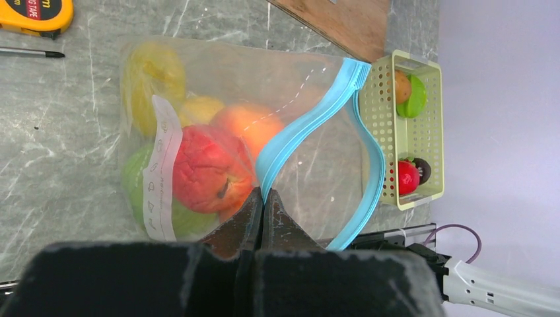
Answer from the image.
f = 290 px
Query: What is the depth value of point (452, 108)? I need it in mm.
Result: It's about 784 mm away.
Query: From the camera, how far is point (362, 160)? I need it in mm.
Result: About 586 mm from the camera.
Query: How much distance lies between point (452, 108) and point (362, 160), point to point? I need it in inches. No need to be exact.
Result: It comes to 15 in.
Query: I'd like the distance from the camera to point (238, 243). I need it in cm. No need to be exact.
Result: It's roughly 8 cm from the lens.
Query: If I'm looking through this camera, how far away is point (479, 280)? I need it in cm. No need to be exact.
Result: Roughly 45 cm from the viewpoint.
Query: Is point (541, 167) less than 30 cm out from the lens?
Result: Nope
